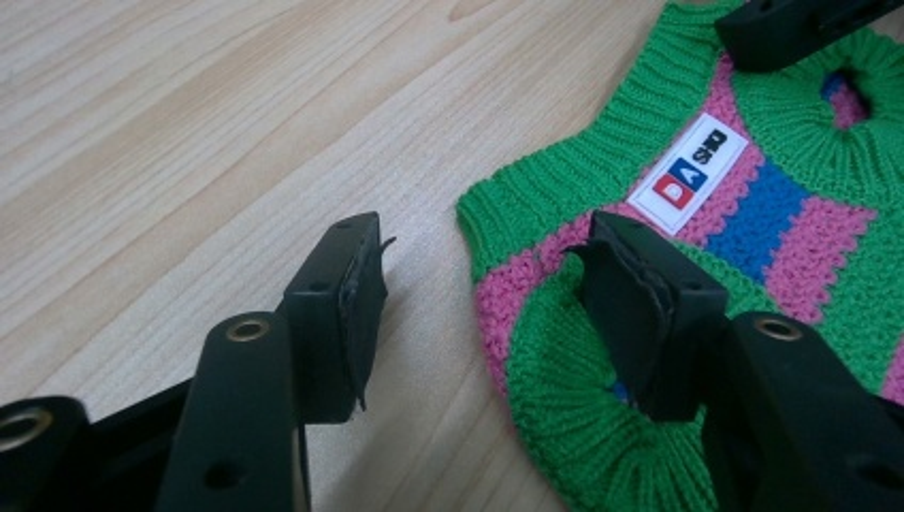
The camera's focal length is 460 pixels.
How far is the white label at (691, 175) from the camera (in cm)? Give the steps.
Actual size ≈ 1.4 cm
Edge pixels: (666, 154), (711, 191)
Size in pixels = √((711 − 666)² + (191 − 154)²) = 58 px
Distance = focal length × actual size / size in pixels = 460 × 1.4 / 58 = 11.1 cm
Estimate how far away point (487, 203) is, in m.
0.12
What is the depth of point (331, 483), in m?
0.09
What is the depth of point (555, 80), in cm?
14.2
